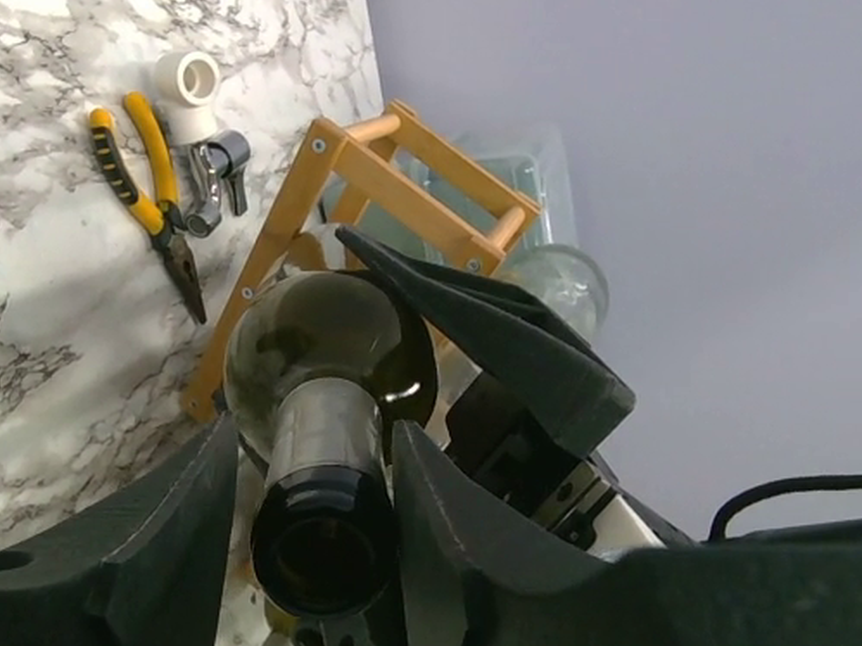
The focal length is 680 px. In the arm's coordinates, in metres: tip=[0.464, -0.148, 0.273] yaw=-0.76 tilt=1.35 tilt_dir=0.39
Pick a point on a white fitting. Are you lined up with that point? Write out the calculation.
White fitting: pixel (192, 82)
Where the gripper would land, going straight down: (313, 434)
Error right in the image ≈ 0.180 m, after correcting for the viewing angle (in raw pixels, the point is left of the landing spot)
Error up in the image ≈ 0.265 m
Image right, in the arm's axes = (cos(yaw), sin(yaw)) = (cos(-0.76), sin(-0.76)) = (0.725, -0.689)
Image up, in the arm's axes = (-sin(yaw), cos(yaw)) = (0.689, 0.725)
Move = error right × image right + error up × image up = 0.180 × (0.725, -0.689) + 0.265 × (0.689, 0.725) = (0.313, 0.068) m
Goal = tip + move = (0.464, -0.148) + (0.313, 0.068) = (0.777, -0.080) m
Length of the move = √(0.313² + 0.068²) = 0.320 m
Lined up (within 0.02 m)? 0.320 ≥ 0.02, so no
